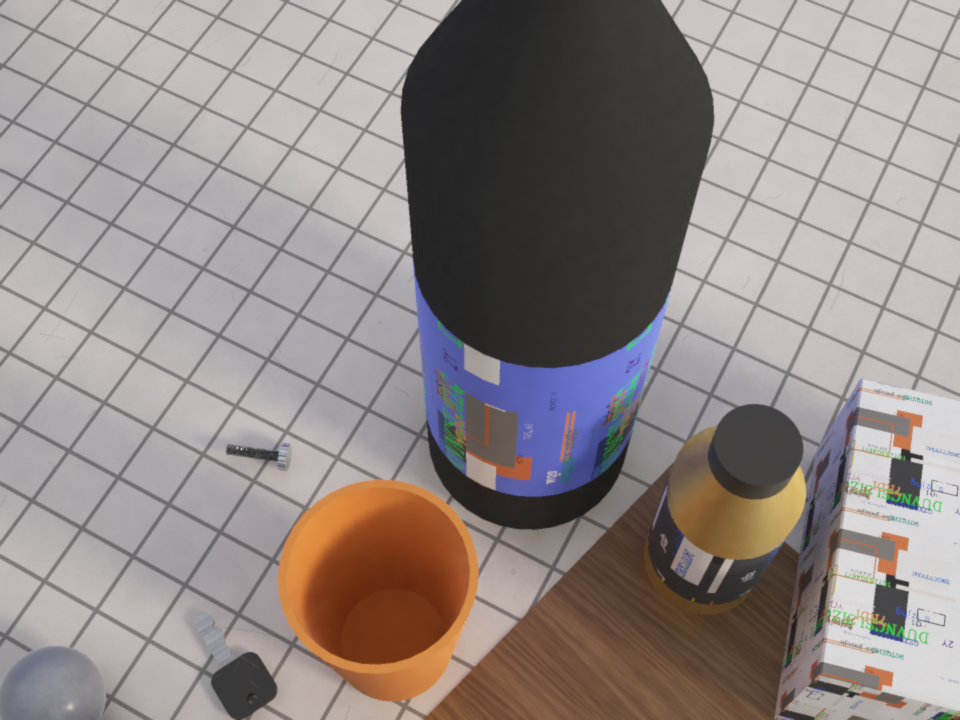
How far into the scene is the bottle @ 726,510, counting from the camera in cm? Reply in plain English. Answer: Approximately 44.4 cm.
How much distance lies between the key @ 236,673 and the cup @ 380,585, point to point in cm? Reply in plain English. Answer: My estimate is 6.7 cm.
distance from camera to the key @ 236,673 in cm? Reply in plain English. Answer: I'd estimate 51.5 cm.
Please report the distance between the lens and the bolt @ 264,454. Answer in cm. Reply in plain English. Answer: Approximately 55.3 cm.
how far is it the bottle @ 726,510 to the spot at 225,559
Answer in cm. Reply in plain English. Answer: Somewhere around 21.8 cm.
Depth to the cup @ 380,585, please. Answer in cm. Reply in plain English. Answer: The camera is 52.6 cm from the cup @ 380,585.
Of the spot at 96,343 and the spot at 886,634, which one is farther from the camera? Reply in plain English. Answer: That's the spot at 96,343.
